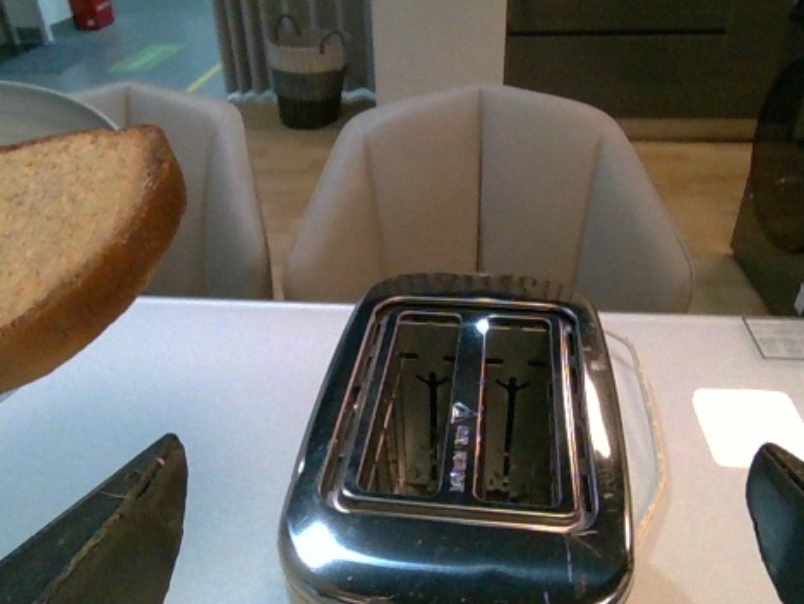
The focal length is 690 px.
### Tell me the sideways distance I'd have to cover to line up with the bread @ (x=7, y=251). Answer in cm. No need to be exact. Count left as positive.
+13

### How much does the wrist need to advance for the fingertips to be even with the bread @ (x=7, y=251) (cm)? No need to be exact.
11

